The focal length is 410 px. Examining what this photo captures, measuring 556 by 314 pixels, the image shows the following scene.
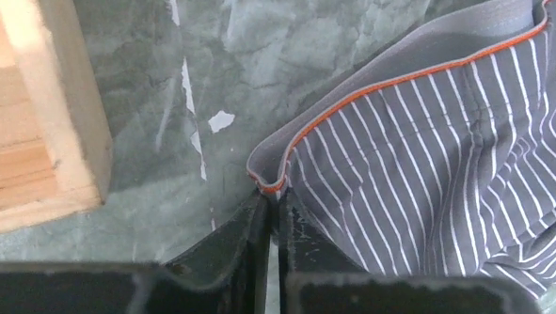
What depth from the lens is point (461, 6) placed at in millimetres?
152

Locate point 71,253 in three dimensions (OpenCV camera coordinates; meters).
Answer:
(-0.069, 0.032, 0.139)

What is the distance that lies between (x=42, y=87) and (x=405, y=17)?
0.122 metres

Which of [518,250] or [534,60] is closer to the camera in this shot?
[534,60]

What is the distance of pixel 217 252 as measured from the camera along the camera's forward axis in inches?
3.39

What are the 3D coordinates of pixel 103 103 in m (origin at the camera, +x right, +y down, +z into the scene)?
(-0.053, -0.016, 0.126)

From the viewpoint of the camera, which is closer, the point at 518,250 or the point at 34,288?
the point at 34,288

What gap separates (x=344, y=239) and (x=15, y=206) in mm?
117

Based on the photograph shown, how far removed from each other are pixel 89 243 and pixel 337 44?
0.109 m

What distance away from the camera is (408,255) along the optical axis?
174mm

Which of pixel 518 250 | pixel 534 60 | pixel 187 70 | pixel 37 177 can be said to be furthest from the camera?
pixel 518 250

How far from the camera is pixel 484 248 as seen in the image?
16.8cm

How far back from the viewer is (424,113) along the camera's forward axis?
0.155 metres

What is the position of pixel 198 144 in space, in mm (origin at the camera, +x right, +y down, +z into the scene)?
(-27, -4, 139)

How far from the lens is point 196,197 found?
0.479ft

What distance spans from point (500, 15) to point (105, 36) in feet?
0.451

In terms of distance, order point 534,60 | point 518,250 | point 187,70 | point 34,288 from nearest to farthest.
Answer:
point 34,288 → point 187,70 → point 534,60 → point 518,250

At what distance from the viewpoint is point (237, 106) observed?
13.9 cm

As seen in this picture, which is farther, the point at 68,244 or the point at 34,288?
the point at 68,244

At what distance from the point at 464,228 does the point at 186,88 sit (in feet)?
0.403

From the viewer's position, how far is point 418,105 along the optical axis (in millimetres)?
154

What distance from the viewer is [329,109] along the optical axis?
0.487 ft

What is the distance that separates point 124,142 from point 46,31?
62 mm
